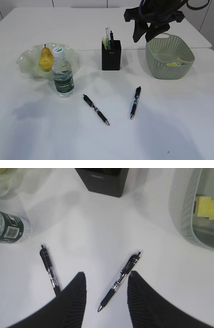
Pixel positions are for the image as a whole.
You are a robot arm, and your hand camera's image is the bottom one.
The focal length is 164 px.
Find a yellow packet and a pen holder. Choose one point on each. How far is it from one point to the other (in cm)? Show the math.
Yellow packet: at (204, 206), depth ~ 29.7 cm
Pen holder: at (104, 181), depth ~ 27.5 cm
Offset across the image ~ 18.2 cm
Depth offset = 29.7 - 27.5 = 2.2 cm
Distance = sqrt(offset across the image**2 + depth offset**2) = sqrt(18.2**2 + 2.2**2) = 18.3 cm
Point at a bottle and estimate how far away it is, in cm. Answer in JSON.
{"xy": [11, 228], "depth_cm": 30.4}
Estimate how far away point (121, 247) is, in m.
0.336
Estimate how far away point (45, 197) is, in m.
0.365
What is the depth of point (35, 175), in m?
0.372
